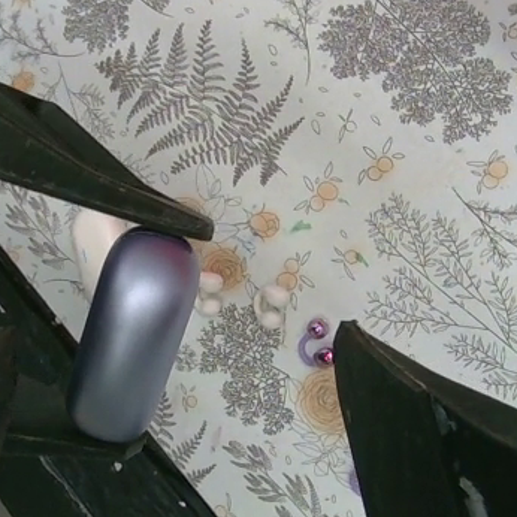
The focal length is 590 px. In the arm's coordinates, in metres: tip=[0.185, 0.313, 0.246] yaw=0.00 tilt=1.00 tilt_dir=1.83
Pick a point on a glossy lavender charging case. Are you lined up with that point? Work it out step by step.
Glossy lavender charging case: pixel (145, 293)
Going straight down, the gripper lands at: (318, 321)
Offset right in the picture: about -0.010 m
Offset up in the picture: about 0.011 m
Picture right, in the arm's axes = (cos(yaw), sin(yaw)) = (cos(0.00), sin(0.00)) = (1.000, 0.000)
Picture up, in the arm's axes = (-sin(yaw), cos(yaw)) = (0.000, 1.000)
Move = offset right * picture right + offset up * picture up = -0.010 * (1.000, 0.000) + 0.011 * (0.000, 1.000) = (-0.010, 0.011) m
New position = tip + move = (0.185, 0.313) + (-0.010, 0.011) = (0.175, 0.324) m
Length of the move = sqrt((-0.010)^2 + 0.011^2) = 0.015 m
Lined up (within 0.02 m)? 0.015 < 0.02, so yes
